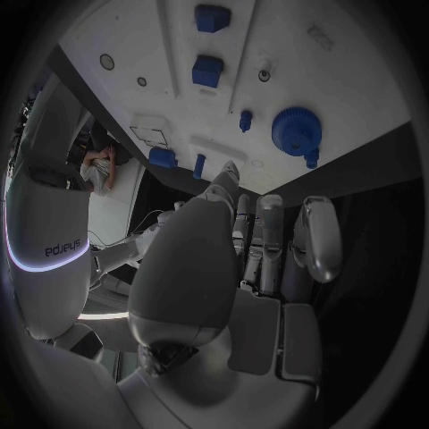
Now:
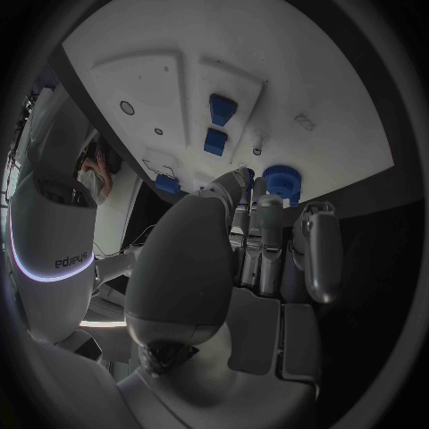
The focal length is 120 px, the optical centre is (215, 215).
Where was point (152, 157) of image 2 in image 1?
[140, 122]
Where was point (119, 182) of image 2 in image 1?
[122, 173]
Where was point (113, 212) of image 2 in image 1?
[116, 204]
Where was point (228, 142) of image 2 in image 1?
[225, 73]
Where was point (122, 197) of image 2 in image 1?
[126, 187]
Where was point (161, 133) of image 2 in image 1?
[144, 83]
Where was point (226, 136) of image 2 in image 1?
[221, 63]
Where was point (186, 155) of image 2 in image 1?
[177, 113]
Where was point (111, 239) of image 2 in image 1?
[115, 231]
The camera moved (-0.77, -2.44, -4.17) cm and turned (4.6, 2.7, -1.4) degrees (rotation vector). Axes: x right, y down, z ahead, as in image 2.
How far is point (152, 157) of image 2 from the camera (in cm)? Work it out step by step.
Match in image 1: (140, 122)
Lens distortion: too large to triangulate
Depth ≈ 19.3 cm
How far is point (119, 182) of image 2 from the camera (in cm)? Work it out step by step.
Match in image 1: (122, 173)
Lens distortion: too large to triangulate
Depth ≈ 148.9 cm
